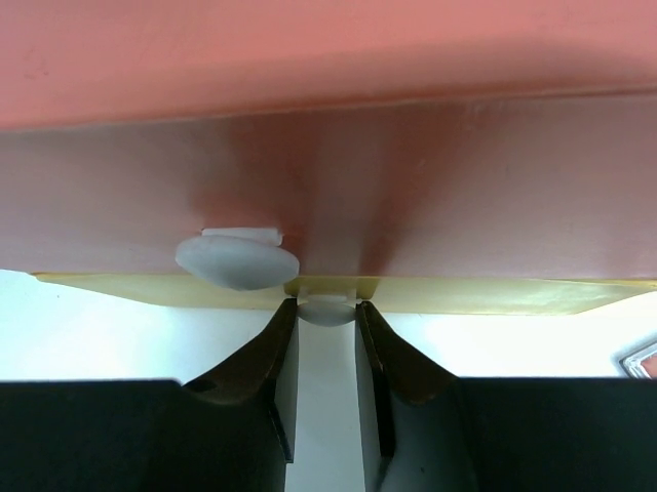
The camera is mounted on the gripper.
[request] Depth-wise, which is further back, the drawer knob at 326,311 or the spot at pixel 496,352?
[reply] The spot at pixel 496,352.
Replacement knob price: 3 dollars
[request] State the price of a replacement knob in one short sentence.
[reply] A replacement knob costs 3 dollars.
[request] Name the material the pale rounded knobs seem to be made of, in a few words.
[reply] Smooth, pale plastic
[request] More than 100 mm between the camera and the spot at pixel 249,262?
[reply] No.
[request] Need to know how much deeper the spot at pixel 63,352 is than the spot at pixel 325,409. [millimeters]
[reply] 29 mm.
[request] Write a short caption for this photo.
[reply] Gripper at a drawer knob
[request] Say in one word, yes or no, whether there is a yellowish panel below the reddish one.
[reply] Yes
